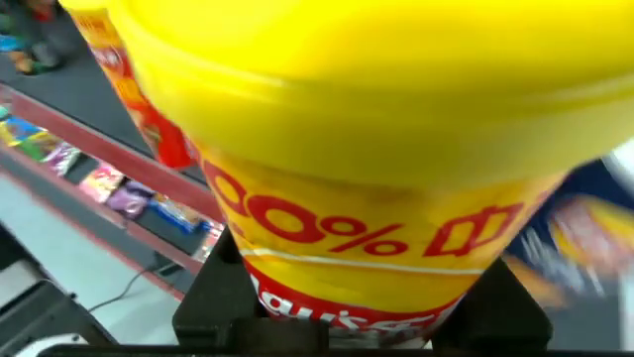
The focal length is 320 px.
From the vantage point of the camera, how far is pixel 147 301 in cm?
116.3

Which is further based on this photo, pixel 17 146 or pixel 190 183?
pixel 17 146

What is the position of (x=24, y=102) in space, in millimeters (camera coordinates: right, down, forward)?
(-473, -130, 524)

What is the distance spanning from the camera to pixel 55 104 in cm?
50.8

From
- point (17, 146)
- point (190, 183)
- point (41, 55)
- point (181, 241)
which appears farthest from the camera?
point (17, 146)

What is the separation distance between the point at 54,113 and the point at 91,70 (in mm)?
117

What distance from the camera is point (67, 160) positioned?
0.951 metres

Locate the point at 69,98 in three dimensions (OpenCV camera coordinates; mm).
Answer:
(-395, -134, 517)

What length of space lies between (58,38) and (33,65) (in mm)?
137

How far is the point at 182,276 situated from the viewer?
1.160m

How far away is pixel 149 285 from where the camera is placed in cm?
118.5

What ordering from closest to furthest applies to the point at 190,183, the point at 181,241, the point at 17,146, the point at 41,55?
the point at 190,183, the point at 41,55, the point at 181,241, the point at 17,146

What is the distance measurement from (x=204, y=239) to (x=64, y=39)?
0.507 metres

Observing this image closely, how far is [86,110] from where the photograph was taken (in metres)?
0.498

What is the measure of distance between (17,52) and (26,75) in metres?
0.051

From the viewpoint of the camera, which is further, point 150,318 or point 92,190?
point 150,318

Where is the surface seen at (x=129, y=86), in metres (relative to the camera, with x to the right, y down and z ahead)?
(-0.179, -0.091, 0.308)

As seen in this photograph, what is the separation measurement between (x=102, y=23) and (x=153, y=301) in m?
1.139

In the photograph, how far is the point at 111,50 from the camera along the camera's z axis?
0.910 ft

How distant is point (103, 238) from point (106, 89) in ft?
3.013

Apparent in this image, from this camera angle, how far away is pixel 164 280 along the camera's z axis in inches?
45.52

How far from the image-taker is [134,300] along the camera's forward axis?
3.820ft
